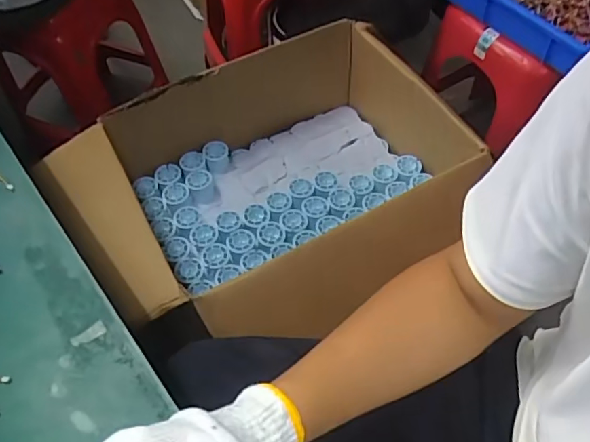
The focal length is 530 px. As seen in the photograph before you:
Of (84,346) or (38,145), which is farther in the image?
(38,145)

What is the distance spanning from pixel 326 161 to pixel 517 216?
90.5 centimetres

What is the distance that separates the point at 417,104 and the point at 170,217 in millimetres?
551

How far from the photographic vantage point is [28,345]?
0.439 meters

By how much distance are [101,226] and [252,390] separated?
0.584 m

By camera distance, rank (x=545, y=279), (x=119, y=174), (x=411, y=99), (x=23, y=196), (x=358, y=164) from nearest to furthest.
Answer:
(x=545, y=279)
(x=23, y=196)
(x=119, y=174)
(x=411, y=99)
(x=358, y=164)

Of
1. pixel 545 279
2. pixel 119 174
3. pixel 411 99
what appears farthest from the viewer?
pixel 411 99

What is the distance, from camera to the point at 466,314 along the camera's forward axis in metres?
0.434

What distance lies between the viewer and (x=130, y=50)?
1.750m

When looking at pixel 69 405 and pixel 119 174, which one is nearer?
pixel 69 405

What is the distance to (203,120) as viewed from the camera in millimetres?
1184

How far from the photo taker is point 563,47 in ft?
3.219

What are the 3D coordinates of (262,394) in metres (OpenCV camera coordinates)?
(-0.023, 0.121, 0.367)

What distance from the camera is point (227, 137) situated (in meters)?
1.281

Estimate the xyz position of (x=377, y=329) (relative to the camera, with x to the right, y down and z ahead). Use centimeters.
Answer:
(6.3, 8.3, 40.7)

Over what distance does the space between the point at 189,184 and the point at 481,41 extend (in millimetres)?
676

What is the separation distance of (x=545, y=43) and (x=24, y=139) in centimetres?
131.8

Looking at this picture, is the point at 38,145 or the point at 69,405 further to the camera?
the point at 38,145

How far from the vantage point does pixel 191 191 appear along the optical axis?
3.789 feet

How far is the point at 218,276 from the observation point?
1.012 meters

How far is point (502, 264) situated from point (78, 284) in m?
0.355

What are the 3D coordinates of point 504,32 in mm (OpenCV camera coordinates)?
(410, -370, 1058)

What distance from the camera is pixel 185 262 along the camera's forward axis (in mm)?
1040
